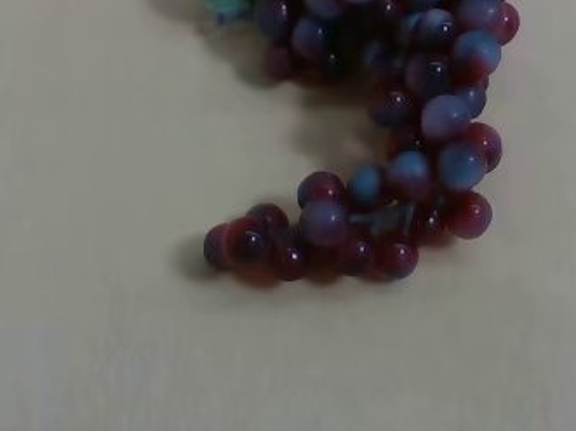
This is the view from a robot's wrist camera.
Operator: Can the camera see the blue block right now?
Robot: No
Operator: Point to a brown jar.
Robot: I'd need a view that shows the brown jar, and this one doesn't.
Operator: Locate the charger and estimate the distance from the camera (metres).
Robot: I can't spot any charger.
